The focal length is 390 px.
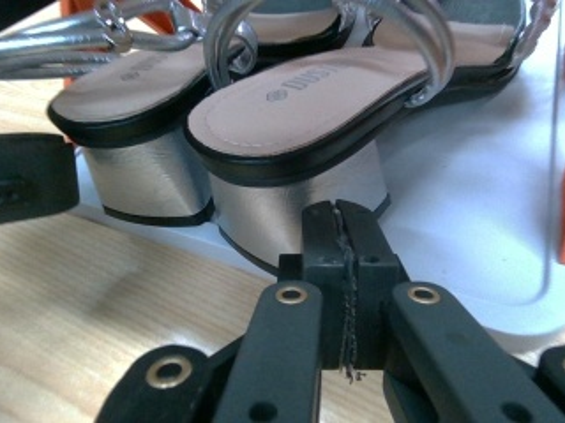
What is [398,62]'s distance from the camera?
12.8 cm

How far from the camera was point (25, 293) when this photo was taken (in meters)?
0.169

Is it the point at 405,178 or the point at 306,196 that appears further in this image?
the point at 405,178

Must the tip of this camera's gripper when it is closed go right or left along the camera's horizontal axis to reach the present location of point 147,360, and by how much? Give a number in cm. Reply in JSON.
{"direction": "left", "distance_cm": 3.4}

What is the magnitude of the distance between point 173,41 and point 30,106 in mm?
209

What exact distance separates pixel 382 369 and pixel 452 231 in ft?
0.253

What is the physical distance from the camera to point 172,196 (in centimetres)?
14.9

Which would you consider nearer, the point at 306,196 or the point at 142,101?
the point at 306,196

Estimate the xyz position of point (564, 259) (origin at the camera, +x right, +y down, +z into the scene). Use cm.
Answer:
(8.9, 1.5, 11.7)

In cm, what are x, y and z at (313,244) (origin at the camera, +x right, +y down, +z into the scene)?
(0.7, 0.7, 8.3)

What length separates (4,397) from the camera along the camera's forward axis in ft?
0.457

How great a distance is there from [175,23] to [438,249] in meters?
0.121

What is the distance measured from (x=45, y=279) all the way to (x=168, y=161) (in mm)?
85

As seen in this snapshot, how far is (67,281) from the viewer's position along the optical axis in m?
0.169

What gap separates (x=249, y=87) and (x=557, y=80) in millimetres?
156

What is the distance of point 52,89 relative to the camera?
29.6cm

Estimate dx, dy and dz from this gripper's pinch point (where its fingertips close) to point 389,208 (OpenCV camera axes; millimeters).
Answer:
(28, -7, 37)

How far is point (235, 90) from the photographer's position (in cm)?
12.4

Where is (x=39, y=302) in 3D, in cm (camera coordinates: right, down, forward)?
(-10.1, 3.8, 16.4)

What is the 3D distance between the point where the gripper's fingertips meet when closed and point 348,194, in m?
0.014

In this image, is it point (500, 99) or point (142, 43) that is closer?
point (142, 43)

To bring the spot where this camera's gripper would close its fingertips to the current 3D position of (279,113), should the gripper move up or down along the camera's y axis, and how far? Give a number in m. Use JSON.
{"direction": "up", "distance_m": 0.035}

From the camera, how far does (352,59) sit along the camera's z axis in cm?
13.4

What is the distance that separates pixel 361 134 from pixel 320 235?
3.9 centimetres

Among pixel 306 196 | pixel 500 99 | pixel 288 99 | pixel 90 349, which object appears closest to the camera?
pixel 306 196

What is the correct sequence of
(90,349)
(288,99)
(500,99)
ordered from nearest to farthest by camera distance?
(288,99) → (90,349) → (500,99)

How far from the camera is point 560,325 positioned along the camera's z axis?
0.106 m
